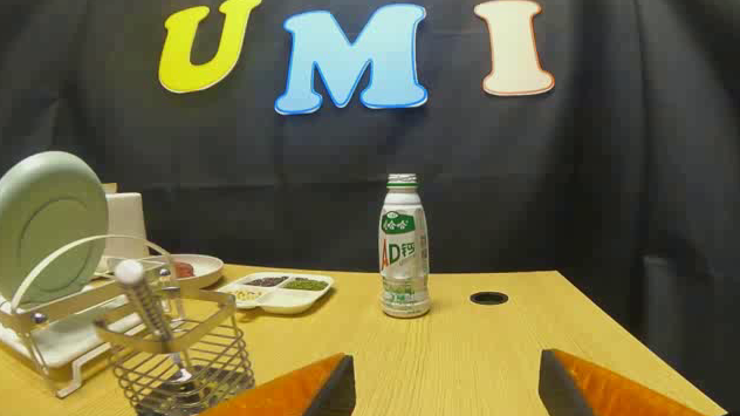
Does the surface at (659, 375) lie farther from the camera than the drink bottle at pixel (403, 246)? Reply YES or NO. NO
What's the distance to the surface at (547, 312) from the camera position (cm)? Approx. 42.6cm
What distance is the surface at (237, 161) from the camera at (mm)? Approx. 833mm
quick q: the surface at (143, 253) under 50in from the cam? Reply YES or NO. YES
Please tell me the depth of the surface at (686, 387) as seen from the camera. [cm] Approx. 18.2cm
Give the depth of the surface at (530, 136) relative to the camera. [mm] Approx. 728mm
